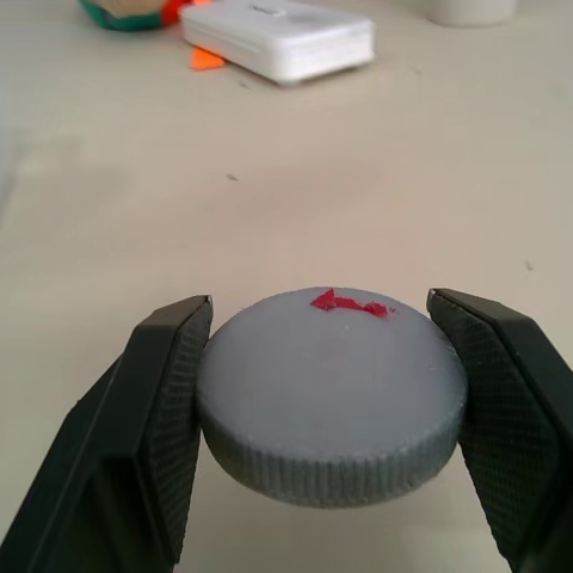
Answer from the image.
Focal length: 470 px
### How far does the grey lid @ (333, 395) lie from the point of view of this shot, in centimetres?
7.4

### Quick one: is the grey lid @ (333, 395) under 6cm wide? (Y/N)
Y

